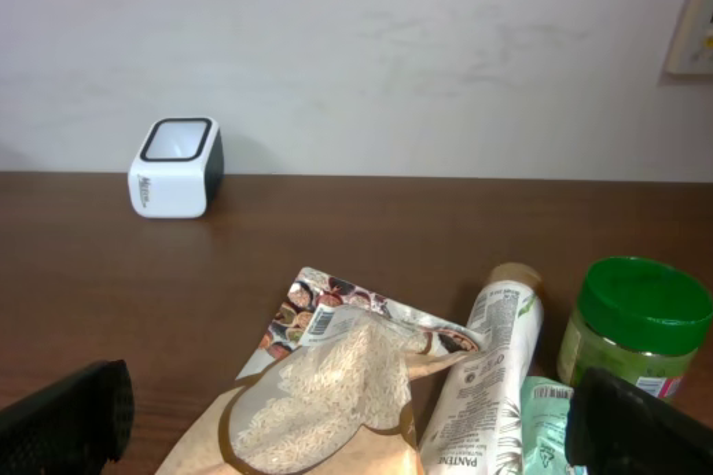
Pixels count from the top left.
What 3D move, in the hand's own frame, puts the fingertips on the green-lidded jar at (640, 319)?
15.9 cm to the right, 7.2 cm down, 12.4 cm forward
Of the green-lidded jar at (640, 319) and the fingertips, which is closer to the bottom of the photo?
The fingertips
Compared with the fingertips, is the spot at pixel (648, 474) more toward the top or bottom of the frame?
Bottom
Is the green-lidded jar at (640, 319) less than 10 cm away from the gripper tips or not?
No
